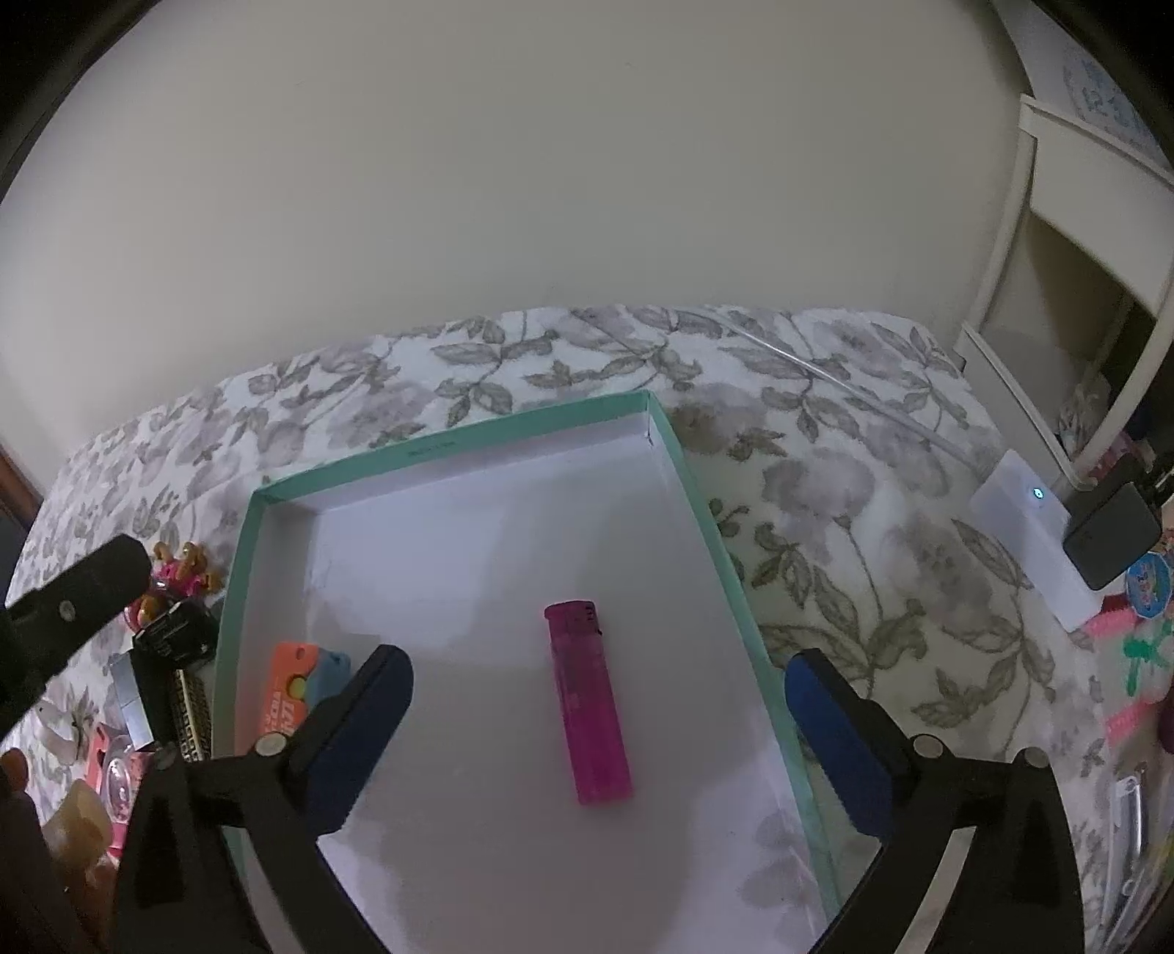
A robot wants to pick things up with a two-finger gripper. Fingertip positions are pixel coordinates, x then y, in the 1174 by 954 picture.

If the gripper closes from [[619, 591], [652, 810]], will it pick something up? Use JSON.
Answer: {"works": false, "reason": "slips"}

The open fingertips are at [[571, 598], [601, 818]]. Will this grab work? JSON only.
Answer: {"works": true}

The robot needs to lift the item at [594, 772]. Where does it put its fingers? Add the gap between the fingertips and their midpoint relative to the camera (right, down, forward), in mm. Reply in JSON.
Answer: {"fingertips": [[533, 712], [642, 692]], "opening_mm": 42, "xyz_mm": [-3, 70, 160]}

